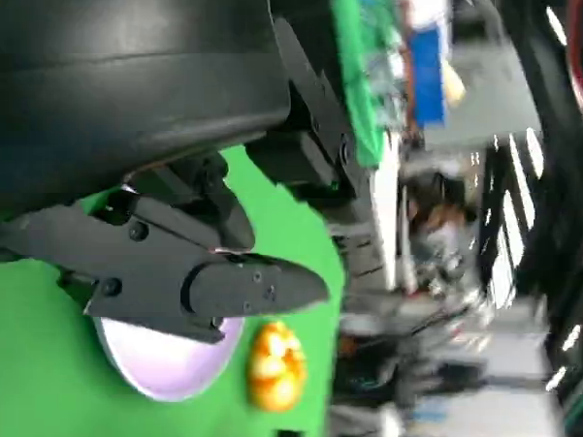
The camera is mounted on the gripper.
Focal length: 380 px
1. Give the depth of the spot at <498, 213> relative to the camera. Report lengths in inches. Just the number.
205.6
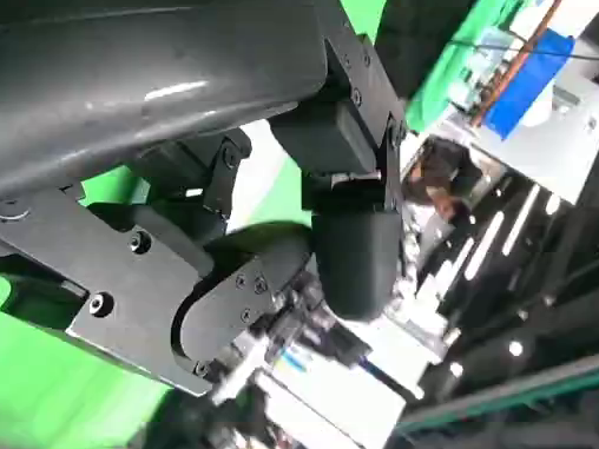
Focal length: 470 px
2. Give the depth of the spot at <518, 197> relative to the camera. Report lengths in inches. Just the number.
223.8
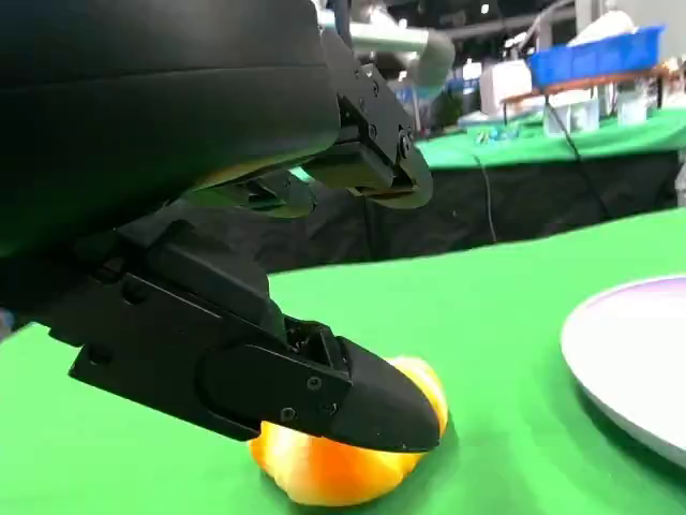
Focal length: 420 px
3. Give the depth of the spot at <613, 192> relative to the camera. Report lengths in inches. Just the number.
32.3
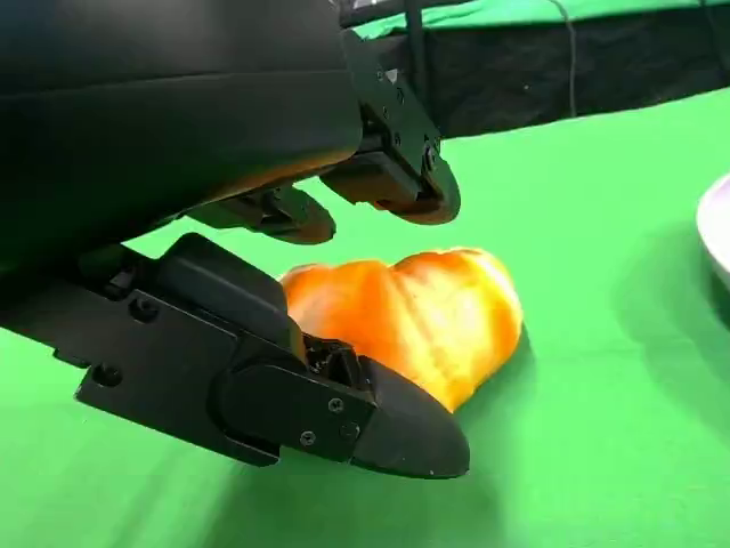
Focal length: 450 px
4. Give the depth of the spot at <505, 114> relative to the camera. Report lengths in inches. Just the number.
28.8
